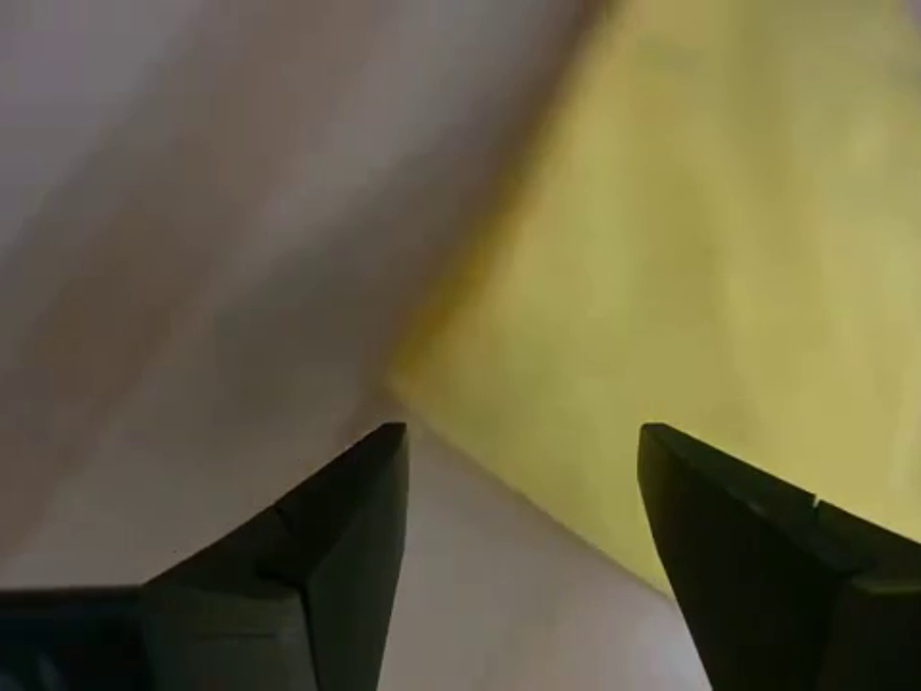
What is the distance that the fingertips are from the soft yellow microfiber towel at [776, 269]? (in inches)
4.2

